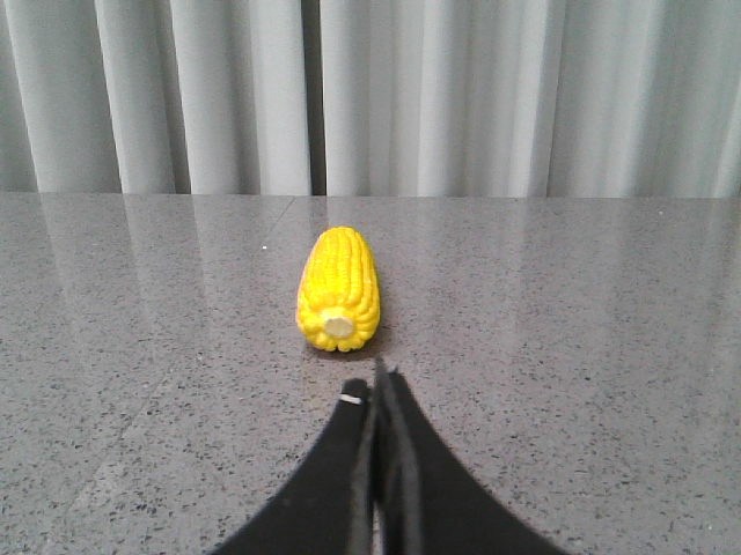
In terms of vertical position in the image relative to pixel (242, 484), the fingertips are further up.
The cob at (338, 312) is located 21 centimetres from the end effector's fingertips.
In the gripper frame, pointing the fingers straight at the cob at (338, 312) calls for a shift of 2 centimetres left and 7 centimetres down.
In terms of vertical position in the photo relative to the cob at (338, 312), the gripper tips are further down.
